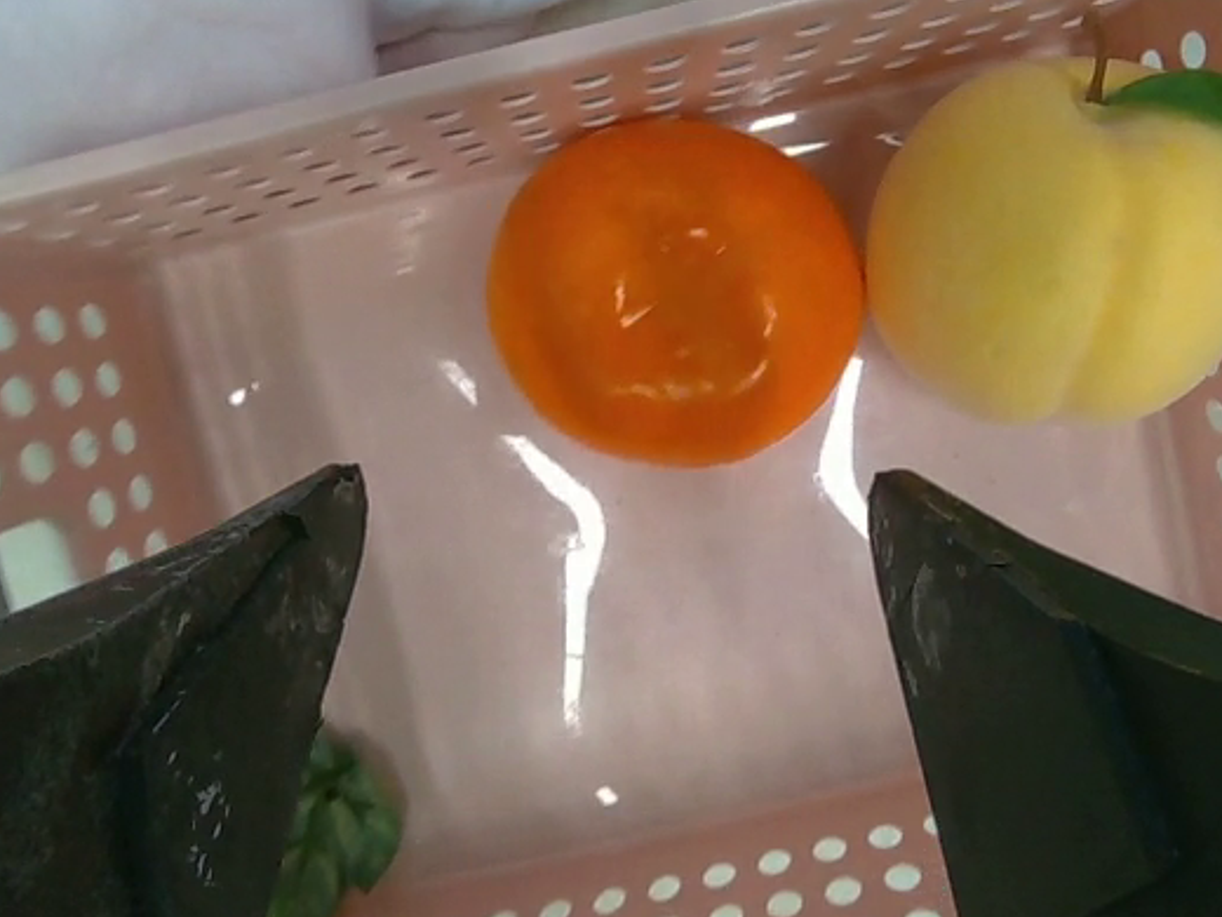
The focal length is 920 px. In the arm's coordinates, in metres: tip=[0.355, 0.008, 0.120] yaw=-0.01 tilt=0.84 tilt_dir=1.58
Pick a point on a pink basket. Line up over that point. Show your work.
Pink basket: at (619, 675)
Going straight down, the gripper lands at: (626, 448)
Error right in the image ≈ -0.003 m
Error up in the image ≈ -0.069 m
Image right, in the arm's axes = (cos(yaw), sin(yaw)) = (cos(-0.01), sin(-0.01)) = (1.000, -0.010)
Image up, in the arm's axes = (-sin(yaw), cos(yaw)) = (0.010, 1.000)
Move = error right × image right + error up × image up = -0.003 × (1.000, -0.010) + (-0.069) × (0.010, 1.000) = (-0.004, -0.069) m
New position = tip + move = (0.355, 0.008) + (-0.004, -0.069) = (0.351, -0.061) m
Distance to move = √((-0.004)² + (-0.069)²) = 0.069 m
Lined up to begin with (within 0.02 m)? 0.069 ≥ 0.02, so no
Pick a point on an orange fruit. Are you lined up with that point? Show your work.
Orange fruit: at (675, 295)
Going straight down, the gripper lands at: (626, 448)
Error right in the image ≈ 0.010 m
Error up in the image ≈ 0.034 m
Image right, in the arm's axes = (cos(yaw), sin(yaw)) = (cos(-0.01), sin(-0.01)) = (1.000, -0.010)
Image up, in the arm's axes = (-sin(yaw), cos(yaw)) = (0.010, 1.000)
Move = error right × image right + error up × image up = 0.010 × (1.000, -0.010) + 0.034 × (0.010, 1.000) = (0.010, 0.034) m
New position = tip + move = (0.355, 0.008) + (0.010, 0.034) = (0.365, 0.042) m
Distance to move = √(0.010² + 0.034²) = 0.035 m
Lined up (within 0.02 m)? 0.035 ≥ 0.02, so no
